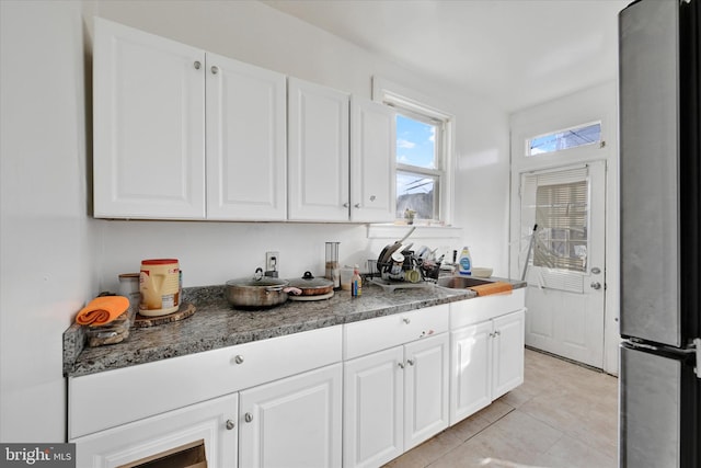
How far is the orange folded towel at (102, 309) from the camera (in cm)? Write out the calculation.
Endpoints: (76, 315), (130, 305)
Real size ≈ 17.7 cm
Size in the image = sqrt((130 - 76)^2 + (315 - 305)^2) = 55 px
Focal length ≈ 290 px
Depth = focal length * real size / size in the image = 290 * 17.7 / 55 = 93.3 cm
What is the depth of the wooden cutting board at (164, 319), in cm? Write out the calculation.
Endpoints: (133, 322), (195, 309)
Real size ≈ 26.6 cm
Size in the image = sqrt((195 - 133)^2 + (322 - 309)^2) = 63 px
Depth = focal length * real size / size in the image = 290 * 26.6 / 63 = 122.4 cm
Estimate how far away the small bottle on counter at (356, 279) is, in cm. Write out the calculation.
Endpoints: (356, 265), (356, 297)
Real size ≈ 18.7 cm
Size in the image = 297 - 265 = 32 px
Depth = focal length * real size / size in the image = 290 * 18.7 / 32 = 169.5 cm
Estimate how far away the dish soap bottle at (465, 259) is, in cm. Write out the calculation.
Endpoints: (465, 246), (464, 275)
Real size ≈ 24.7 cm
Size in the image = sqrt((465 - 464)^2 + (275 - 246)^2) = 29 px
Depth = focal length * real size / size in the image = 290 * 24.7 / 29 = 247.0 cm
